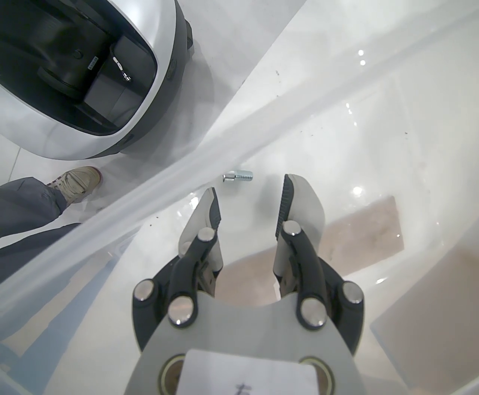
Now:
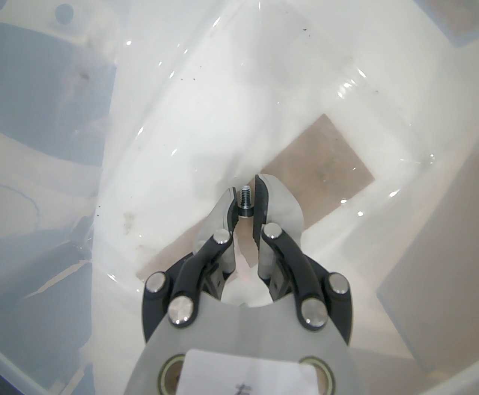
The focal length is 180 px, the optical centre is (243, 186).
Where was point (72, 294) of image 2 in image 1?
[69, 296]
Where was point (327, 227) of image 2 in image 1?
[360, 276]
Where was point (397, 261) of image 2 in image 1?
[393, 306]
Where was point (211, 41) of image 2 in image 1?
[339, 113]
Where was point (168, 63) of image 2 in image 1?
[296, 115]
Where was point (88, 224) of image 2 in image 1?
[132, 231]
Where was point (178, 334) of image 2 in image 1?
on the gripper
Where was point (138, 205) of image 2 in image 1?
hidden
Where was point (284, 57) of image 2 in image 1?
[385, 147]
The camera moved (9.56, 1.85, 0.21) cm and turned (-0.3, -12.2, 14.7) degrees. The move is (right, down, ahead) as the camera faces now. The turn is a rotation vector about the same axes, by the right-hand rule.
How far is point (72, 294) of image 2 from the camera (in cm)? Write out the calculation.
In image 1: (69, 296)
Lens distortion: too large to triangulate
Depth ≈ 18.5 cm
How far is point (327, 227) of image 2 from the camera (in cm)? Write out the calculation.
In image 1: (360, 276)
Lens distortion: small
Without the rotation = (360, 276) rotated by (0.3, 12.2, -14.7) degrees = (449, 248)
Shift in x = 449 − 327 = 122 px
Pixels from centre = 449 − 243 = 206 px
Depth = (focal length × move right − pixels from centre × move ahead) / shift = (180 × 9.56 − 206 × 0.21) / 122 = (1720.8 − 43.26) / 122 = 1677.54 / 122 = 13.8 cm
